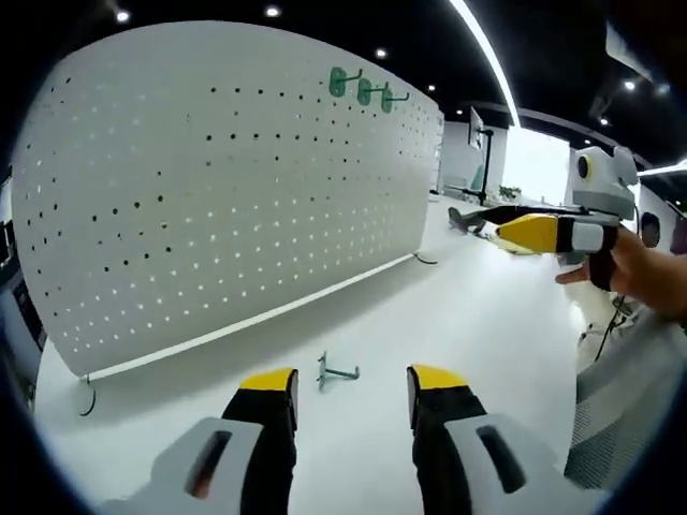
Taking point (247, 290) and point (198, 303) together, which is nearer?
point (198, 303)

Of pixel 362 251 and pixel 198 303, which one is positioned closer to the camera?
pixel 198 303

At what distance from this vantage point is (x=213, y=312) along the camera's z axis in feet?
0.76

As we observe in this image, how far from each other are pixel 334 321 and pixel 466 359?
0.18 m

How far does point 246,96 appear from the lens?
0.17 m

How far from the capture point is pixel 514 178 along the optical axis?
4.26 meters

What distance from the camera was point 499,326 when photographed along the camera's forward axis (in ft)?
0.97

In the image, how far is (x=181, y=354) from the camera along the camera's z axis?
0.665ft

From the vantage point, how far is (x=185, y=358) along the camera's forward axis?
199 mm

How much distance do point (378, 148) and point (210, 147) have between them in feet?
0.80

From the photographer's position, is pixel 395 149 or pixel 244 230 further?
pixel 395 149

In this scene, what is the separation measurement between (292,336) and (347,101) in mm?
315

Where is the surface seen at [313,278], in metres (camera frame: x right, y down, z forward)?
(-0.051, 0.023, 0.330)

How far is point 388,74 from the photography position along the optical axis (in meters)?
0.27

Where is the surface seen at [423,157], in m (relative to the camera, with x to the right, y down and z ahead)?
(0.153, -0.218, 0.415)

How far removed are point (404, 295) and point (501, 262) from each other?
39.5 cm

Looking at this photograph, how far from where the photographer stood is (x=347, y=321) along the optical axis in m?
0.30
